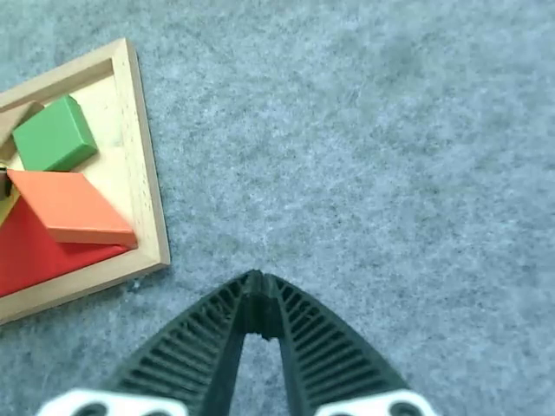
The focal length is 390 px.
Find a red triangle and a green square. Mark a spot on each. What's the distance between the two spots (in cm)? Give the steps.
Red triangle: pixel (33, 259), depth ~ 17.3 cm
Green square: pixel (55, 140), depth ~ 18.8 cm
Gap in the image plane ~ 5.5 cm
Depth gap = 18.8 - 17.3 = 1.5 cm
Total distance = sqrt(gap in the image plane**2 + depth gap**2) = sqrt(5.5**2 + 1.5**2) = 5.7 cm
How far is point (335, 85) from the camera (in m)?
0.169
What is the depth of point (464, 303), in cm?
13.4
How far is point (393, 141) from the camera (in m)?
0.156
